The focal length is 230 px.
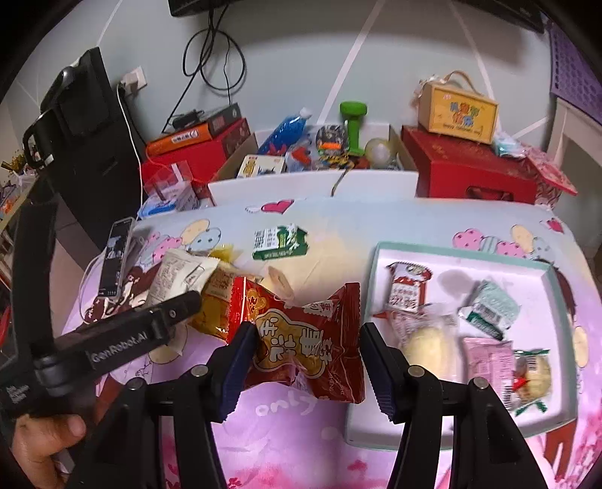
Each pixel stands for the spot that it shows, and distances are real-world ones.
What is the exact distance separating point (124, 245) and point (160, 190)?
0.630 feet

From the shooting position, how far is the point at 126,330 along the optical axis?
0.086 m

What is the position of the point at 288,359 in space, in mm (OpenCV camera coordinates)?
(-8, 48, 110)

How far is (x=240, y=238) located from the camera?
1.174ft

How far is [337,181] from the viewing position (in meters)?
0.390

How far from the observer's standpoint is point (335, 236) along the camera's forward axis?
0.334 meters

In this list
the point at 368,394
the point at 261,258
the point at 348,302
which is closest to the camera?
the point at 348,302

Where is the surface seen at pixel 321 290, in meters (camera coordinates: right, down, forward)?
(0.020, 0.031, 0.278)

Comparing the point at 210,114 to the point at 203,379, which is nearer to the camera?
the point at 203,379

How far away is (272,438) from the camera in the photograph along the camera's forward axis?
6.92 inches

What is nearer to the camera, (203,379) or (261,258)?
(203,379)

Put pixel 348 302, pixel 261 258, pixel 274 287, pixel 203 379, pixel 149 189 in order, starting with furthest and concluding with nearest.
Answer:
pixel 149 189, pixel 261 258, pixel 274 287, pixel 348 302, pixel 203 379

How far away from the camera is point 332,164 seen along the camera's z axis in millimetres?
496

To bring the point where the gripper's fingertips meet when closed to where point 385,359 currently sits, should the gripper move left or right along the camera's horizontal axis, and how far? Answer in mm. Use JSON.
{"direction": "right", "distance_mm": 31}

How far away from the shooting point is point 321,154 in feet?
1.773

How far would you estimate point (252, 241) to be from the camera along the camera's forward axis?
0.349 meters

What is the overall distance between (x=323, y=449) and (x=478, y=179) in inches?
21.10

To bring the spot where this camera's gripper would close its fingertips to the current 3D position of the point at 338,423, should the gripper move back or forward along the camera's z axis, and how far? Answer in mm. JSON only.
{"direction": "forward", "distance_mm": 50}

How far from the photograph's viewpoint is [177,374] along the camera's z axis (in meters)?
0.225

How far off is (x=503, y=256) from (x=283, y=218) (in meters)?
0.345

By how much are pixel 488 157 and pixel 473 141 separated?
0.324 ft

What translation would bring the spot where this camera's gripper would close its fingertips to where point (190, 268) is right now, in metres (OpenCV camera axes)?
(-0.097, -0.034, 0.048)

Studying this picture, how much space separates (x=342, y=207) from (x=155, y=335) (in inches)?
13.33

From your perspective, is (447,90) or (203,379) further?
(447,90)

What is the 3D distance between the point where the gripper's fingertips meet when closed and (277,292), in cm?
12.1

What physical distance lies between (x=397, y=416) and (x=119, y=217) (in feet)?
2.428

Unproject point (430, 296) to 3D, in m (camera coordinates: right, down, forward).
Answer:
(0.149, 0.037, 0.246)
